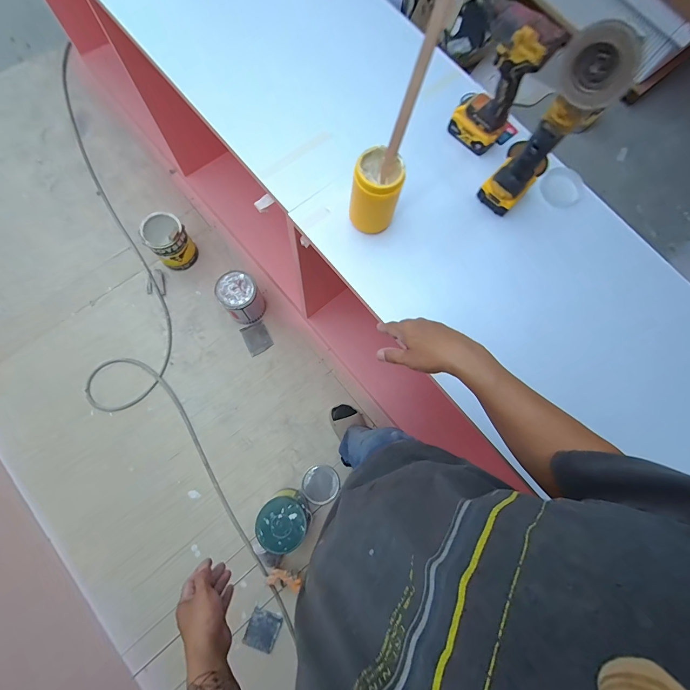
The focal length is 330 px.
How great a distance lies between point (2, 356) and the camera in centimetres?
134.4

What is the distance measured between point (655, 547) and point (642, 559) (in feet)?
0.043

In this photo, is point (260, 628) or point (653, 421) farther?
point (260, 628)

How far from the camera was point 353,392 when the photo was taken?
4.597ft

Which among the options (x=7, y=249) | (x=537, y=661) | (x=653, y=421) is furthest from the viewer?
(x=7, y=249)

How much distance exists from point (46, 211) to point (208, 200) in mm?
739

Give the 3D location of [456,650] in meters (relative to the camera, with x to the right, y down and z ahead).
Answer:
(0.067, 0.183, 0.196)

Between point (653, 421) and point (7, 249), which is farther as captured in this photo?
point (7, 249)

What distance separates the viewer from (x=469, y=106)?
702 millimetres

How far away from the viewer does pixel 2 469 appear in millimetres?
1254

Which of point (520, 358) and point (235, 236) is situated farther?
point (235, 236)

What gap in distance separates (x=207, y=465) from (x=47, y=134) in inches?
68.32

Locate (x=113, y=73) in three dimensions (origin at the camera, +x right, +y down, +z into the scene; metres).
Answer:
(-1.092, -1.280, 1.550)

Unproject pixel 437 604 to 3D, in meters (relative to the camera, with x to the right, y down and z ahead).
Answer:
(0.063, 0.179, 0.226)

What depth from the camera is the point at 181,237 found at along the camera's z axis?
4.355 ft

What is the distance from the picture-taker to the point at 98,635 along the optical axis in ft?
3.792

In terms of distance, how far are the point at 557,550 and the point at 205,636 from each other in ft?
1.664

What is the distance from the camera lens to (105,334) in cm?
140.0

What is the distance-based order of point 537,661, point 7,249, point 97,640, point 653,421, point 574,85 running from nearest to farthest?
point 537,661 < point 574,85 < point 653,421 < point 97,640 < point 7,249

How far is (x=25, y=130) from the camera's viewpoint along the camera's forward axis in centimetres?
156.5

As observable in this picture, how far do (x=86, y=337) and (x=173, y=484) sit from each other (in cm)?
72.0

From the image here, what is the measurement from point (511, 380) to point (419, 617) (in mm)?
292

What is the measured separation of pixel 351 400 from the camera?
55.27 inches
